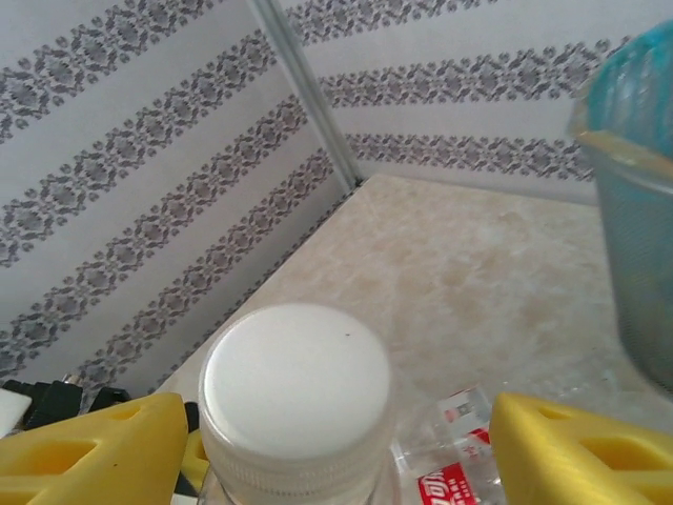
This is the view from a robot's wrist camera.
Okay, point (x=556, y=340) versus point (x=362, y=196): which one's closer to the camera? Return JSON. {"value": "point (x=556, y=340)"}
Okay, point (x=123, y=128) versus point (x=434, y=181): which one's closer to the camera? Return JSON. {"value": "point (x=123, y=128)"}
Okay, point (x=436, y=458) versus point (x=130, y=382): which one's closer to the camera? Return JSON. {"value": "point (x=436, y=458)"}
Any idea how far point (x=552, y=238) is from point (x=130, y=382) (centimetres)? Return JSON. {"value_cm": 77.2}
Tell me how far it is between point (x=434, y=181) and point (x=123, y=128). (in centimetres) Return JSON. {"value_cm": 56.9}
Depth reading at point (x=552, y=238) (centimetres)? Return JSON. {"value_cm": 60.0}
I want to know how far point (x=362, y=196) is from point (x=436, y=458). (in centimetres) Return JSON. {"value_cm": 57.6}
